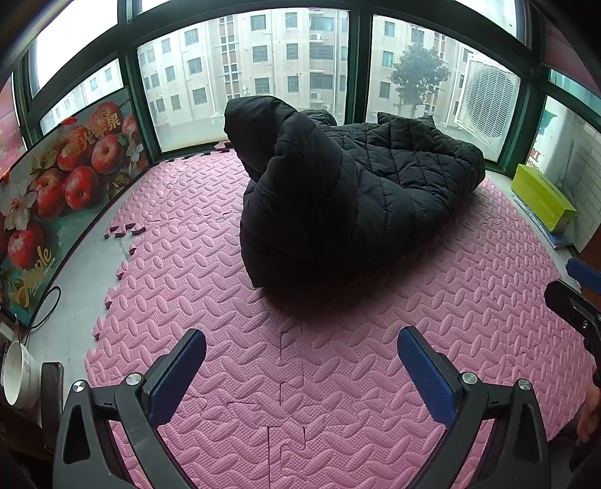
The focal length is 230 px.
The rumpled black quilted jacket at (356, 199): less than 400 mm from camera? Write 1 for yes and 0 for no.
1
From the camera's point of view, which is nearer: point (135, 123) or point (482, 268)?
point (482, 268)
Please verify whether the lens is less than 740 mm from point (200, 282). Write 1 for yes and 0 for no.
1
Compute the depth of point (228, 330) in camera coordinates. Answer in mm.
257
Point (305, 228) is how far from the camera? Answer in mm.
218
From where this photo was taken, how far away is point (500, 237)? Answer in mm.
359
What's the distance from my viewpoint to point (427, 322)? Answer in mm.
255
